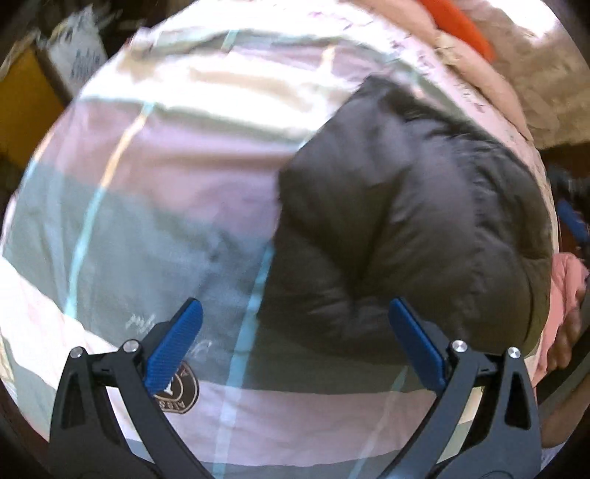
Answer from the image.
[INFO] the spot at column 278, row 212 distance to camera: 20.1 centimeters
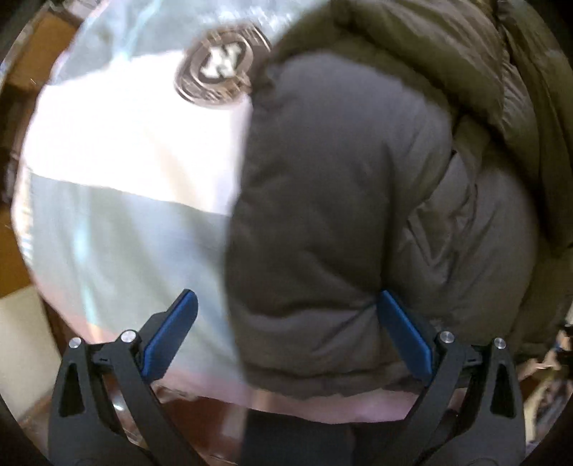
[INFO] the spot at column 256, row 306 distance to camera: 11.0 centimeters
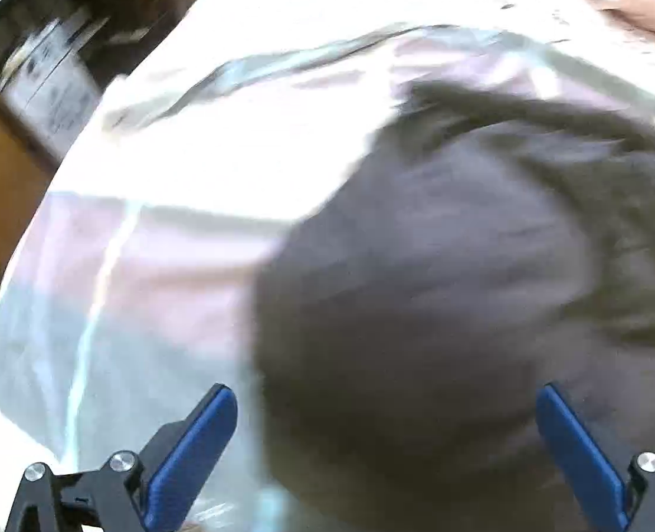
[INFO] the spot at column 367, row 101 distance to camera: 31.0 centimeters
